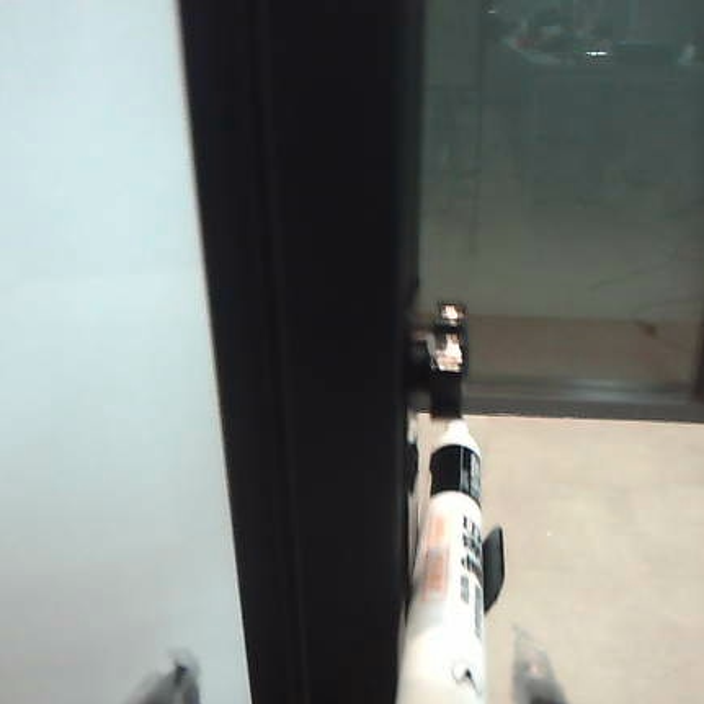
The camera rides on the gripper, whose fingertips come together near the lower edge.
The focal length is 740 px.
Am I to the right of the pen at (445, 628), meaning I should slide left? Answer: no
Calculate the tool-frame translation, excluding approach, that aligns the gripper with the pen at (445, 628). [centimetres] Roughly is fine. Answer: right 1 cm, down 3 cm
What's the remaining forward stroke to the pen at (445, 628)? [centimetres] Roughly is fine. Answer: about 3 cm
